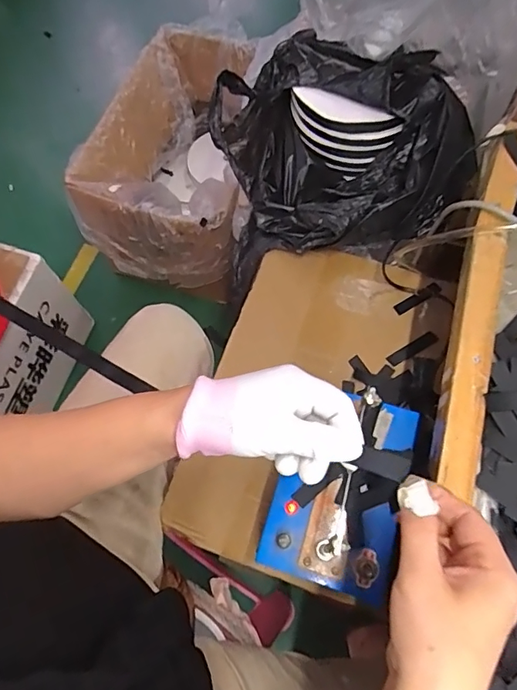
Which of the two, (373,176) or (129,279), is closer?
(373,176)

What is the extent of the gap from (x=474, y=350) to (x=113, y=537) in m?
0.395

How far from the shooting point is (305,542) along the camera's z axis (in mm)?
435

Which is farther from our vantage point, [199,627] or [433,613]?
[199,627]

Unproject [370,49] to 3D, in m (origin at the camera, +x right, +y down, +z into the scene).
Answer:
(0.141, -0.372, 0.613)

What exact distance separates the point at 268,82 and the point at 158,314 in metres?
0.382

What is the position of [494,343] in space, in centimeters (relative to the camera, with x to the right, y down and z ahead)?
(20.0, -0.1, 41.4)

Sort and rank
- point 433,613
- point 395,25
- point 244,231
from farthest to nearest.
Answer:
point 244,231 > point 395,25 > point 433,613

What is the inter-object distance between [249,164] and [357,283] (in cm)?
29.0

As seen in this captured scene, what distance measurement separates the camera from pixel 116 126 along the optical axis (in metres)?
1.040

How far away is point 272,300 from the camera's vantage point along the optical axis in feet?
2.205

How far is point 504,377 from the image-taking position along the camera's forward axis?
1.348ft

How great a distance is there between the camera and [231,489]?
57.6 cm

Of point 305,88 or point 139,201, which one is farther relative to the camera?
point 139,201

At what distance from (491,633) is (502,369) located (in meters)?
0.227

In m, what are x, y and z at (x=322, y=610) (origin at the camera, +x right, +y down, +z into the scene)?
(0.129, 0.536, 0.985)

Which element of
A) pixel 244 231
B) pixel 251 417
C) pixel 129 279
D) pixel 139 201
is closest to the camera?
pixel 251 417

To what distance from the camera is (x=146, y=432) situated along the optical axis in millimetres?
325

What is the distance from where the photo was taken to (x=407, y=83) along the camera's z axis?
2.167 feet

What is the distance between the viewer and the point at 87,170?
102.4cm

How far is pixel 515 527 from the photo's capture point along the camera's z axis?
37.1cm

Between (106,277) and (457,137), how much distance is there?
3.053 ft

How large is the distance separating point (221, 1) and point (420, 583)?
1.981 meters
